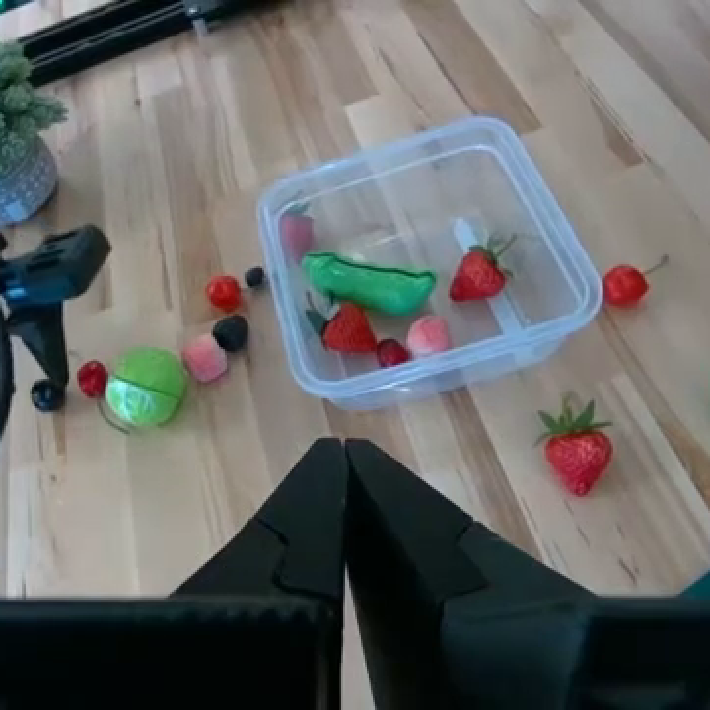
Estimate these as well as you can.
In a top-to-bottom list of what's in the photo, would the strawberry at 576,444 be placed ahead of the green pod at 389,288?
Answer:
no
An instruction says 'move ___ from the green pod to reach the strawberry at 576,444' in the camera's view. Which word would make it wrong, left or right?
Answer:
left
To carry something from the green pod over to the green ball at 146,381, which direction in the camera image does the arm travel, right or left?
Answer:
left
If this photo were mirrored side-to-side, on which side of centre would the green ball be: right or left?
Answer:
right
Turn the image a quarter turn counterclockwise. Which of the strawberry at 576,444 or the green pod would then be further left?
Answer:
the green pod
